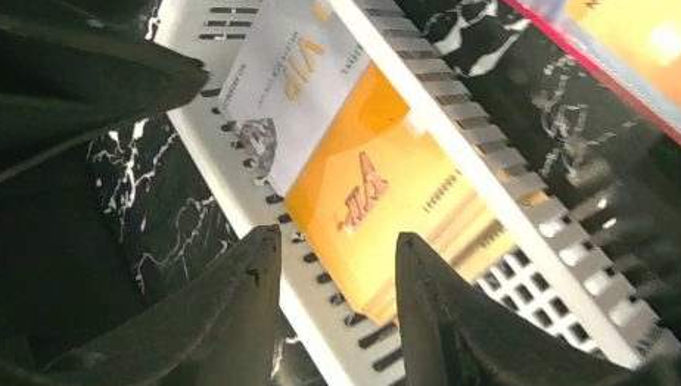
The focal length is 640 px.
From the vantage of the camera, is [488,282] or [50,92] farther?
[488,282]

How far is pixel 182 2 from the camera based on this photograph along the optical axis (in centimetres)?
24.4

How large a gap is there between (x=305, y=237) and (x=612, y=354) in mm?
130

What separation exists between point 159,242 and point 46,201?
81 mm

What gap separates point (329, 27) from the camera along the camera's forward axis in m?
0.217

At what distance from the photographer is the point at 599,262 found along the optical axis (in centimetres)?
17.9

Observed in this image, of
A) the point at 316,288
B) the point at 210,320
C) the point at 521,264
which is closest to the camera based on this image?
the point at 210,320

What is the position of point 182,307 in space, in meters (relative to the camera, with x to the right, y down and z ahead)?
(-0.024, 0.017, 0.096)

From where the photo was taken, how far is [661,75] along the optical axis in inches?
6.19

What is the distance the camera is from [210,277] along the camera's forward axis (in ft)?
0.362

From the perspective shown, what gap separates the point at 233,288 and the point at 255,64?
160 millimetres

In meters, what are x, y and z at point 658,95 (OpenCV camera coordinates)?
(0.081, -0.025, 0.159)

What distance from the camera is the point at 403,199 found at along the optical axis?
21.1cm

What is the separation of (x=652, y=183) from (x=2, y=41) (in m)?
0.174

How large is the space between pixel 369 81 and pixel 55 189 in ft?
0.928

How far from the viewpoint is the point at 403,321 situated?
12.3cm

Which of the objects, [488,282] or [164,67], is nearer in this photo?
[164,67]

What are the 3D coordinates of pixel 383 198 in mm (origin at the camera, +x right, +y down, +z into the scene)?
(15, 2, 217)

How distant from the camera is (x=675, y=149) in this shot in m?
0.170

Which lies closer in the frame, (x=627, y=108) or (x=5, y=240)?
(x=627, y=108)

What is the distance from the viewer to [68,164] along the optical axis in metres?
0.430

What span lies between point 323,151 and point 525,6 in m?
0.088

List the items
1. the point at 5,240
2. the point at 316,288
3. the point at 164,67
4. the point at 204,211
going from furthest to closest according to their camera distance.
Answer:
the point at 5,240
the point at 204,211
the point at 316,288
the point at 164,67
